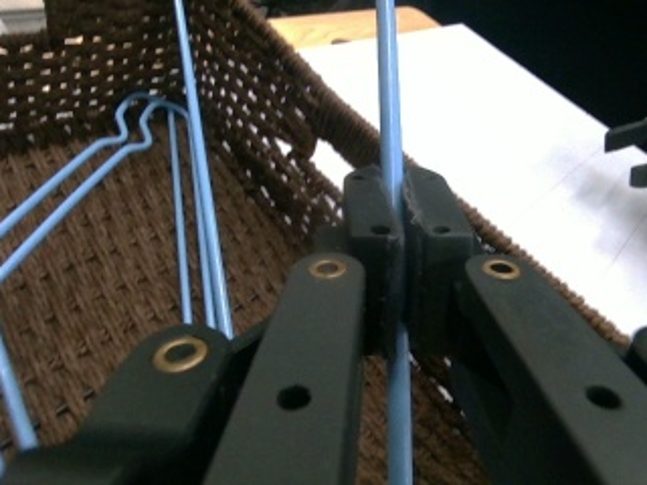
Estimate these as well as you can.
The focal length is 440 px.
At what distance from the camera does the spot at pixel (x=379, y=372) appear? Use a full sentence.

Measured from the camera, the spot at pixel (x=379, y=372) is 0.26 meters away.

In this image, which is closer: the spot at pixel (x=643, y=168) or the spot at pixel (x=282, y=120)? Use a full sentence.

In the depth comparison of the spot at pixel (x=643, y=168) and the spot at pixel (x=282, y=120), the closer one is the spot at pixel (x=282, y=120).

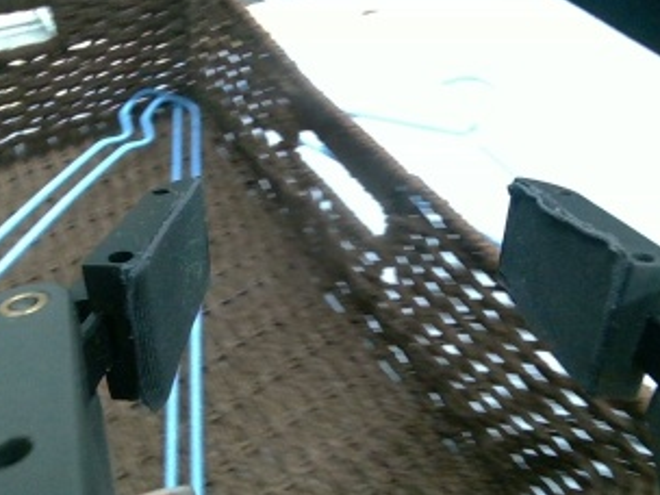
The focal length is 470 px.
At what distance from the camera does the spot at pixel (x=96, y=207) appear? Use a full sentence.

Measured from the camera, the spot at pixel (x=96, y=207) is 0.31 meters away.

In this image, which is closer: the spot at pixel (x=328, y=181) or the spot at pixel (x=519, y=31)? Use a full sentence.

In the depth comparison of the spot at pixel (x=328, y=181) and the spot at pixel (x=519, y=31), the closer one is the spot at pixel (x=328, y=181).

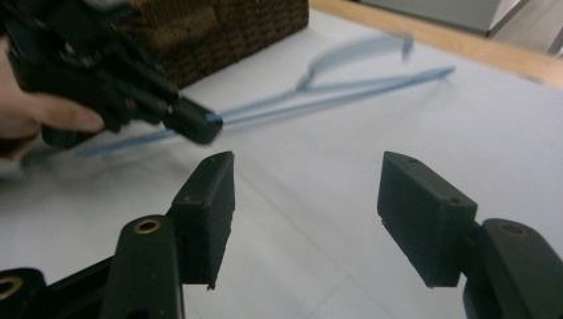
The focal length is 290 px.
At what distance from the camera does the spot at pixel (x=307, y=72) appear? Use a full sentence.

Measured from the camera, the spot at pixel (x=307, y=72) is 0.36 meters away.

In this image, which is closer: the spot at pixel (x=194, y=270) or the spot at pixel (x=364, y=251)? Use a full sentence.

In the depth comparison of the spot at pixel (x=194, y=270) and the spot at pixel (x=364, y=251), the closer one is the spot at pixel (x=194, y=270).

